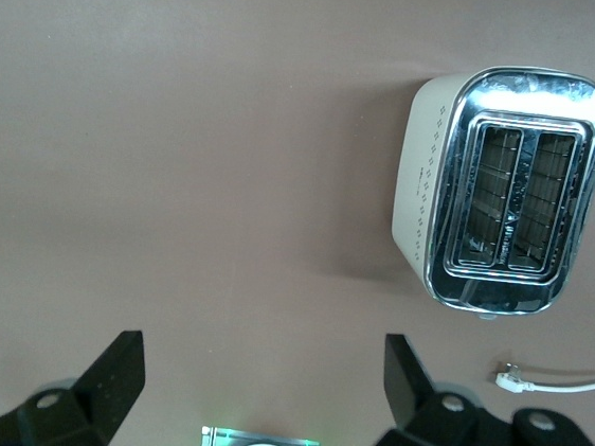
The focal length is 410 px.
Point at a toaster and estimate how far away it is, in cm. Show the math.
Pixel: (505, 141)
Edge pixels: (471, 310), (519, 67)
Size in pixels = √((519 − 471)² + (310 − 67)²) = 248 px
Actual size ≈ 24.5 cm
Depth = focal length × actual size / size in pixels = 410 × 24.5 / 248 = 40.5 cm
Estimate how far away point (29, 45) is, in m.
0.542
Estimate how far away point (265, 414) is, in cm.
66.1
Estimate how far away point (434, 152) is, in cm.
41.8
